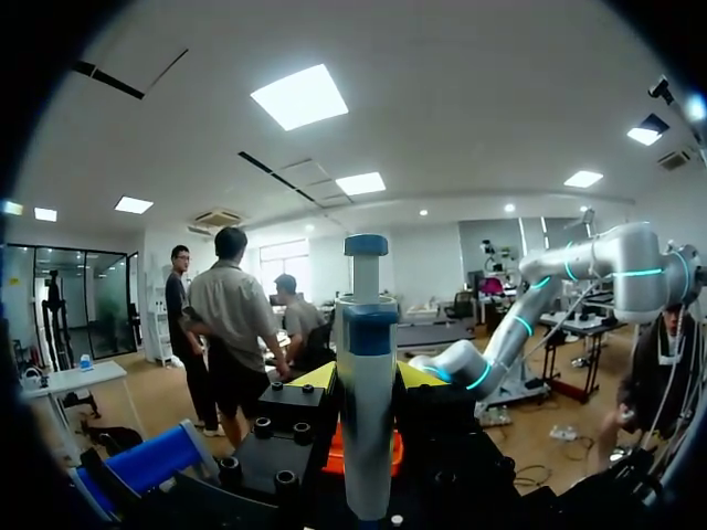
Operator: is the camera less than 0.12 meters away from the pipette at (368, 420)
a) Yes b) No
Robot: a)
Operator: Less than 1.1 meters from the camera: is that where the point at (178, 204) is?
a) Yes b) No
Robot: b)
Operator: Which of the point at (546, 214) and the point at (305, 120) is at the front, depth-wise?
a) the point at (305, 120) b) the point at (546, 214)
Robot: a)
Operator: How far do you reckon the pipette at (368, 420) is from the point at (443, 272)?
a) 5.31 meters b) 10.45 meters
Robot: a)
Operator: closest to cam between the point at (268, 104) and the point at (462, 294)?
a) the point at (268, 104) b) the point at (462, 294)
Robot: a)
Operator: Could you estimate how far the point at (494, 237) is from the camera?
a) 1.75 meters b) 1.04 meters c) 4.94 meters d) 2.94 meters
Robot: c)
